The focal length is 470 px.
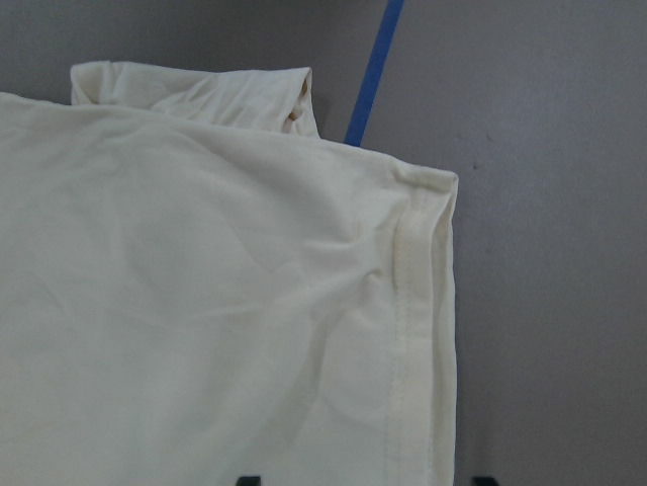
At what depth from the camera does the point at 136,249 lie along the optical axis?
0.834 ft

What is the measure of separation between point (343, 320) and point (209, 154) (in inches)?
4.64

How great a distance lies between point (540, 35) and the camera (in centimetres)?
29.8

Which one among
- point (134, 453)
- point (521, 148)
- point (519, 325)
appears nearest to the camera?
point (134, 453)

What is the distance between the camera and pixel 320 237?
9.95 inches

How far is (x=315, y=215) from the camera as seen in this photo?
10.04 inches

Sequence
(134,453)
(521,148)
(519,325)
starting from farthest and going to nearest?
(521,148) → (519,325) → (134,453)

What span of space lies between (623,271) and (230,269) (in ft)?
0.705

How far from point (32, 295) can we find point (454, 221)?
23.6cm

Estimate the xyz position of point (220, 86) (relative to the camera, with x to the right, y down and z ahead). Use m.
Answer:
(-0.064, -0.095, 0.287)

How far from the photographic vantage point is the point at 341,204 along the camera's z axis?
10.05 inches

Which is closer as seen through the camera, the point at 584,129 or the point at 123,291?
the point at 123,291

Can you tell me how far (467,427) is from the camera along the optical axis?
0.235 meters

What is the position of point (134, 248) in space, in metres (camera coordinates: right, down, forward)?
(-0.103, 0.004, 0.254)

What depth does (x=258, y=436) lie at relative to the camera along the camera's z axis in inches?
9.05

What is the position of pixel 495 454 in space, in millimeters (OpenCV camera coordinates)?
(85, 105, 231)

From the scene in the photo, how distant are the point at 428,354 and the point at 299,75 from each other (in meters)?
0.175

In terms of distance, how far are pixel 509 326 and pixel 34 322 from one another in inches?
9.94

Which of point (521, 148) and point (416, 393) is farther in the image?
point (521, 148)

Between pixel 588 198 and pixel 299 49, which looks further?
pixel 299 49

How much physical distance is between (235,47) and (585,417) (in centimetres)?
29.1

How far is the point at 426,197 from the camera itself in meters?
0.265

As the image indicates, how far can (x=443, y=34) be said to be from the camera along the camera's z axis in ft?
0.979
